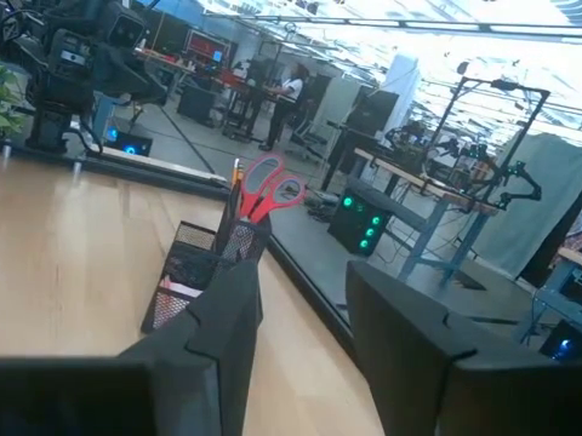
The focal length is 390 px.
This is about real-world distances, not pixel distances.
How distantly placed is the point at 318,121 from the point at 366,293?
441.9cm

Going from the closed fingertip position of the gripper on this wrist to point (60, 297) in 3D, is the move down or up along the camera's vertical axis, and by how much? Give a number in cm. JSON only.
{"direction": "down", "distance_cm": 5.9}

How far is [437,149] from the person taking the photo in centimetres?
317.1

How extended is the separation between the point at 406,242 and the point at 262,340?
10.328 ft

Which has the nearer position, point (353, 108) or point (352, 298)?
point (352, 298)

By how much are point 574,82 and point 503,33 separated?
0.759 meters

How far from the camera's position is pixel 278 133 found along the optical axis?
4418 mm

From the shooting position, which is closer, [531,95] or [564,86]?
[531,95]

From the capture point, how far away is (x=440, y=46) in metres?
4.128

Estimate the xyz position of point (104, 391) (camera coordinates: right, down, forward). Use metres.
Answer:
(-0.017, 0.016, 0.034)

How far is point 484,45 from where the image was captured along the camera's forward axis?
395.0 cm

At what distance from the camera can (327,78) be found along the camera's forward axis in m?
4.366

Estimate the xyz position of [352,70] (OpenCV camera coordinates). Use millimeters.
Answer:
(661, -1615, 4365)

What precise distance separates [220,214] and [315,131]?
12.365 ft

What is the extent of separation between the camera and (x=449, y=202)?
2975 mm

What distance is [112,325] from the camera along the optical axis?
1.181 feet

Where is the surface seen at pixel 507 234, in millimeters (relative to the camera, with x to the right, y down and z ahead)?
(1742, 133, 3318)

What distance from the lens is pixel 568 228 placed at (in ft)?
9.850

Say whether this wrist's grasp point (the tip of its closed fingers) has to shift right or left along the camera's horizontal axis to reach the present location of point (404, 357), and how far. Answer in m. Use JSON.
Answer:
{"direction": "right", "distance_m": 0.019}

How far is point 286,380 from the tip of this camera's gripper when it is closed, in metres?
0.319

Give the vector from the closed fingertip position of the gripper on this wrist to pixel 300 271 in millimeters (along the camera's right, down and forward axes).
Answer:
(12, 64, 497)

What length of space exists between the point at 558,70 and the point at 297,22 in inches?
99.74

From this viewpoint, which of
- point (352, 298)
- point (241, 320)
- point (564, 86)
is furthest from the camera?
point (564, 86)

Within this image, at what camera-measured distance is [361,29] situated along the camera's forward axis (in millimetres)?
4327

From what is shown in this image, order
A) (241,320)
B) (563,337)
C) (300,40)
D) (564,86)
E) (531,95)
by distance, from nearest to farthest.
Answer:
(241,320), (563,337), (531,95), (564,86), (300,40)

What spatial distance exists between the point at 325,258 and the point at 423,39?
263.6 cm

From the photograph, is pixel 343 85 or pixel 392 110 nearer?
pixel 392 110
